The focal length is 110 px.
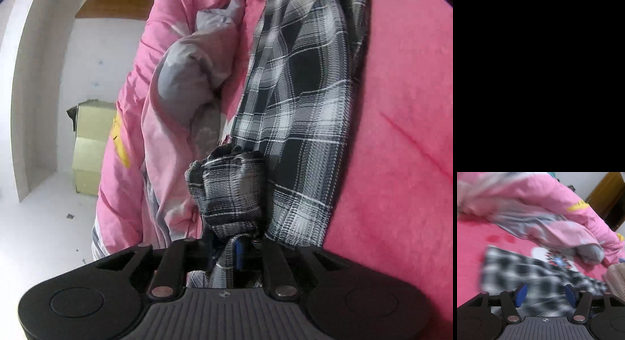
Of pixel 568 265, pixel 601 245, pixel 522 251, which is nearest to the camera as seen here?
pixel 522 251

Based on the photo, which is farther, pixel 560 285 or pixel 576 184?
pixel 576 184

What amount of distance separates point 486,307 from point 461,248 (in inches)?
10.56

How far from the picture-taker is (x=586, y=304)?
7.3 centimetres

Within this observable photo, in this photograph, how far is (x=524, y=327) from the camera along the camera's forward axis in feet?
0.16

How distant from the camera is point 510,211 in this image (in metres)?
0.40

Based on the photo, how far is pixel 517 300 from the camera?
0.10 metres

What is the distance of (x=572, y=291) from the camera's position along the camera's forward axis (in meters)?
0.11

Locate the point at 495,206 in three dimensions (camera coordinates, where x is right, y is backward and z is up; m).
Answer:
(-0.173, -0.362, 0.184)

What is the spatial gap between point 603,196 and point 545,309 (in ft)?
8.45

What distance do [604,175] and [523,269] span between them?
278.8 centimetres

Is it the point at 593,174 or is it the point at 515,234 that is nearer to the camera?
the point at 515,234

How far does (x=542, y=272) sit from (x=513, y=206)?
264mm

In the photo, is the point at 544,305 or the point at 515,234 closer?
the point at 544,305

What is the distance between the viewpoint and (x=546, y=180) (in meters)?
0.35

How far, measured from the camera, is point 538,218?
432 millimetres

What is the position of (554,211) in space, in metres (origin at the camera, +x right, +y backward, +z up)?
(0.054, -0.445, 0.190)

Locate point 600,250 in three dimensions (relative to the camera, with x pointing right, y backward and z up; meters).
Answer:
(0.289, -0.486, 0.029)

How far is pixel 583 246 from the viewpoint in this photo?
0.50 m

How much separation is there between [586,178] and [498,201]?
2421 millimetres

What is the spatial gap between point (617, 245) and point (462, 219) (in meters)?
0.93

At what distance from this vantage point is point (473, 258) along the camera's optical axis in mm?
261

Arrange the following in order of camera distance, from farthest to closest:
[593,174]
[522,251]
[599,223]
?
[593,174]
[599,223]
[522,251]
